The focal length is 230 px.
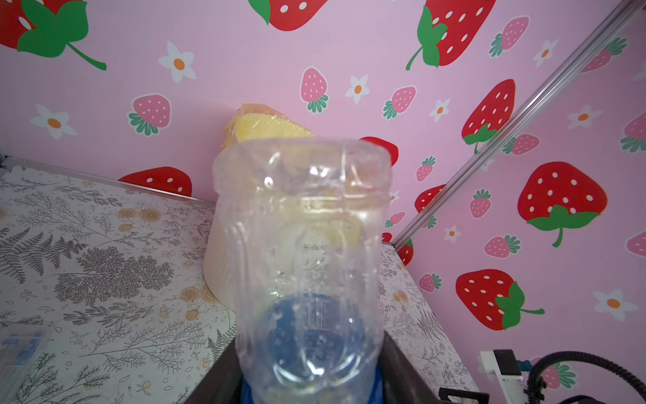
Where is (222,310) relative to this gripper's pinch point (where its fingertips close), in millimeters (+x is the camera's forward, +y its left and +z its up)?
(350, 177, -129)

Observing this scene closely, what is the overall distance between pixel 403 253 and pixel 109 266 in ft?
3.241

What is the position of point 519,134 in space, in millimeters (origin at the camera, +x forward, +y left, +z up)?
(732, -666, 238)

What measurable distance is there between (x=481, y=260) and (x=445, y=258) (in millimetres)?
120

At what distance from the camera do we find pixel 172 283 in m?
0.433

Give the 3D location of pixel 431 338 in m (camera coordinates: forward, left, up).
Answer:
(0.697, -0.365, -0.363)

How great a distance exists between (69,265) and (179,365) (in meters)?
0.241

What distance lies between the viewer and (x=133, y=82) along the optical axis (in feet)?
1.439

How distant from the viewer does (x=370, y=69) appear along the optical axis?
539 millimetres

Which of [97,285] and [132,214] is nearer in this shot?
[97,285]

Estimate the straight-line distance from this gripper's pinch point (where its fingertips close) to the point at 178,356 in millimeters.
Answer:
381

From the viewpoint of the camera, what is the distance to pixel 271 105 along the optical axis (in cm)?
53.4

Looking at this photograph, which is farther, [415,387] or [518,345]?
[518,345]

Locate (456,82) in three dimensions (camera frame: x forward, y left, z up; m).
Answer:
(0.615, -0.390, 0.330)

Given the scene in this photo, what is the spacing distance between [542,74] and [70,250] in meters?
1.200

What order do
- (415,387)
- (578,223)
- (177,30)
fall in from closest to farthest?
(415,387), (177,30), (578,223)

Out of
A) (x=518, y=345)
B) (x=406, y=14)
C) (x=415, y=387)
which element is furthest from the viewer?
(x=518, y=345)

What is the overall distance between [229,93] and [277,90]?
4.11 inches

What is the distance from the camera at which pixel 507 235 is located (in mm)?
710

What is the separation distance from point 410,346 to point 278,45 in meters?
0.766

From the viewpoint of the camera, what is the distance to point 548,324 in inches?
23.58

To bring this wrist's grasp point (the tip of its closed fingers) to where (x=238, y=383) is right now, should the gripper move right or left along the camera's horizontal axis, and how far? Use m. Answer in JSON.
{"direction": "left", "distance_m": 0.024}

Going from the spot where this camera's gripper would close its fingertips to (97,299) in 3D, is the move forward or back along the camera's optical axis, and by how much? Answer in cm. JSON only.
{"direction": "forward", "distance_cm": 26.7}

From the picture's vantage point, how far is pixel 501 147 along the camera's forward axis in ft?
2.518

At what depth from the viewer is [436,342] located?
69.8cm

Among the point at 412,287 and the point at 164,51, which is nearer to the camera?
the point at 164,51

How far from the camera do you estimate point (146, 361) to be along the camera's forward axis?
339 mm
